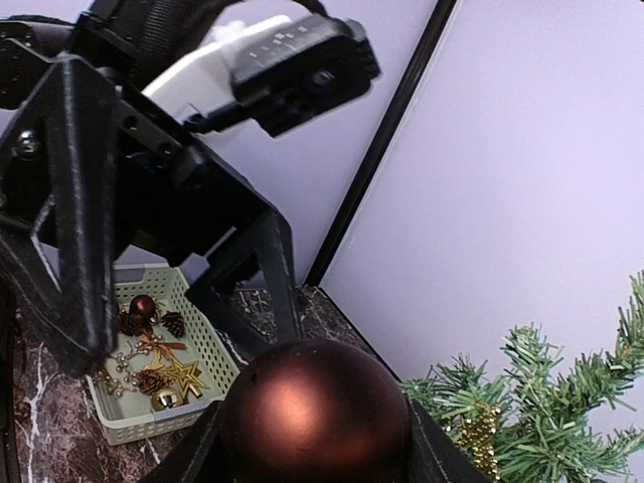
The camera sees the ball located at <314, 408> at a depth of 6.7 centimeters.
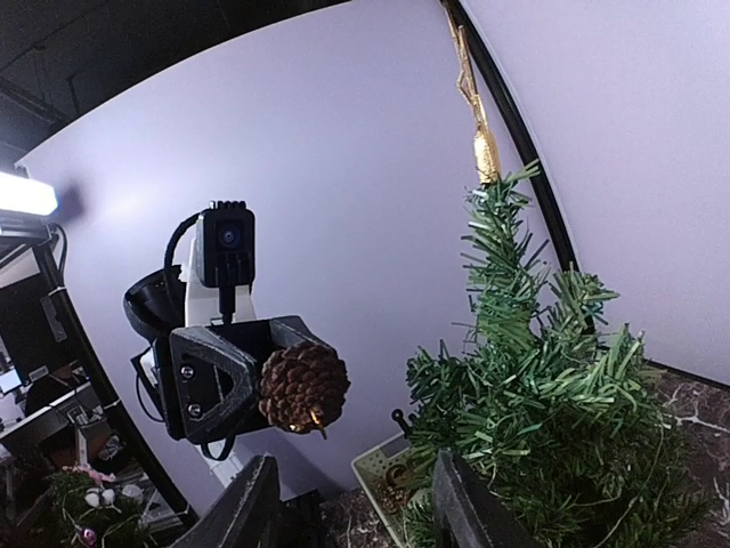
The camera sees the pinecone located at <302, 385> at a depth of 15.0 centimeters.
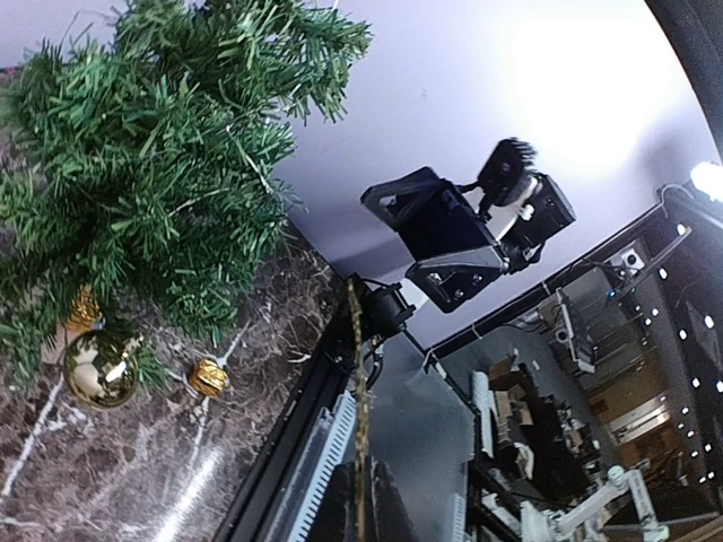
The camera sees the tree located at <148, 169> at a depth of 15.9 centimeters.
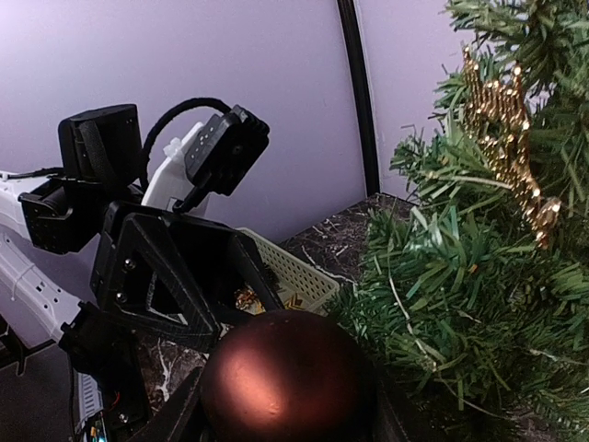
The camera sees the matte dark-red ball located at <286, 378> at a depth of 6.9 centimeters.
